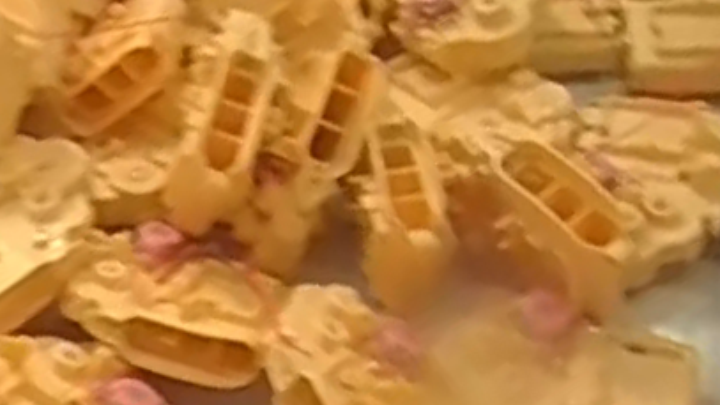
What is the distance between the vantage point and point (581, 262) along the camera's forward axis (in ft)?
1.466

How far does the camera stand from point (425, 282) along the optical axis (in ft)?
1.489

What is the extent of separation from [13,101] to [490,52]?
0.690ft

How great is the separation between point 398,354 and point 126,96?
0.571 feet

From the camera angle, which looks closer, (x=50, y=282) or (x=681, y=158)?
(x=50, y=282)

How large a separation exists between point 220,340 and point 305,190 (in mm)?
70

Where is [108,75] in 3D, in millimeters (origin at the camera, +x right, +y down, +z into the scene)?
(-111, -56, 517)

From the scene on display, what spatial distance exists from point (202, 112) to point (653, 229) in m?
0.190

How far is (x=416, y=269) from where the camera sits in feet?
1.488

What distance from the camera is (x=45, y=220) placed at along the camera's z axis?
0.468 m

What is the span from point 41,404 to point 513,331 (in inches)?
7.02

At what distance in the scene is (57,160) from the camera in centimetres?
48.6

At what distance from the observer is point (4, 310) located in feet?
1.503

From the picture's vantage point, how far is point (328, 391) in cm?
41.4

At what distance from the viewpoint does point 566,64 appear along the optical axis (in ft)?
1.987

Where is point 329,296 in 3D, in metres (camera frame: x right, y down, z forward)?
(-0.012, 0.036, 0.462)

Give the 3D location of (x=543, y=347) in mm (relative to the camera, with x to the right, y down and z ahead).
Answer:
(68, 54, 455)

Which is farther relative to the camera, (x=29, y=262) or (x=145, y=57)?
(x=145, y=57)

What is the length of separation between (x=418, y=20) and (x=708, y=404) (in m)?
0.208

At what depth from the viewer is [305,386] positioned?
0.419 m

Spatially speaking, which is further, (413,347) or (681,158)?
(681,158)
